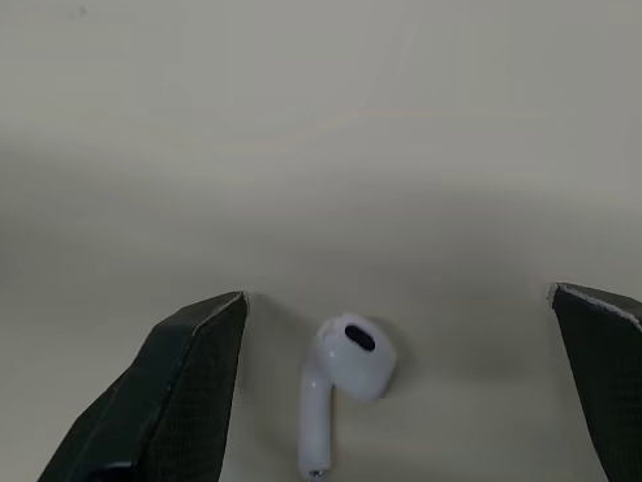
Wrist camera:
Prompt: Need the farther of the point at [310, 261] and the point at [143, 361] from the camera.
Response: The point at [310, 261].

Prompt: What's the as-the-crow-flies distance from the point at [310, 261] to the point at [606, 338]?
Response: 6 centimeters.

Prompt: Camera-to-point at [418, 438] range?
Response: 10 centimeters.

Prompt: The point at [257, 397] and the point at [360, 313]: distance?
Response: 3 centimeters.

